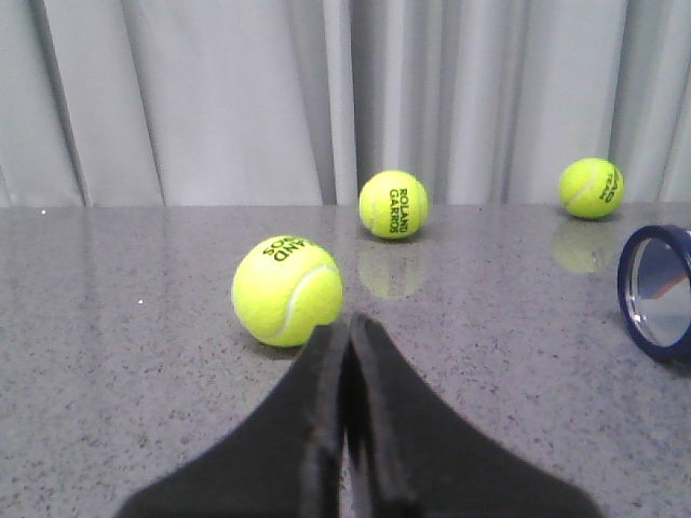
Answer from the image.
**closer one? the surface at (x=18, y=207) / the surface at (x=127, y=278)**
the surface at (x=127, y=278)

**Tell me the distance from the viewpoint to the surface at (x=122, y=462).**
0.236 meters

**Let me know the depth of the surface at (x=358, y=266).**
0.459 meters

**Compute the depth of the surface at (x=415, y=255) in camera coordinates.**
0.485 meters

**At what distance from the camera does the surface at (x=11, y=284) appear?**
0.428 meters

